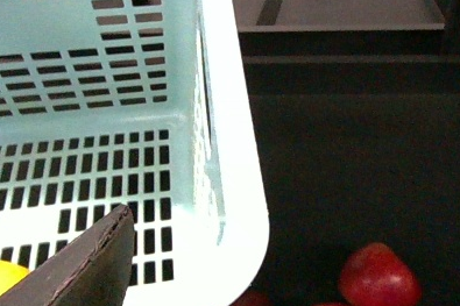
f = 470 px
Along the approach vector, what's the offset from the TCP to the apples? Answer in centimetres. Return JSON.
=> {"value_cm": 23.1}
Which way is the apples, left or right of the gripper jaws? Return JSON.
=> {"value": "right"}
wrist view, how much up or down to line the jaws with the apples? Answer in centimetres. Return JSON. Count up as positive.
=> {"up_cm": -28.2}
